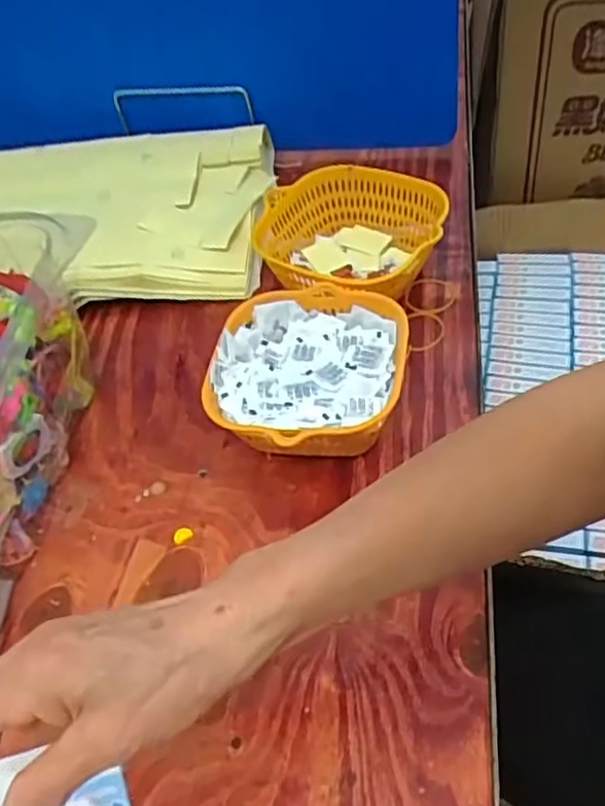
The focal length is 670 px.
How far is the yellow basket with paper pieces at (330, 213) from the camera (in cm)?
57.4
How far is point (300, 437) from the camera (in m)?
0.456
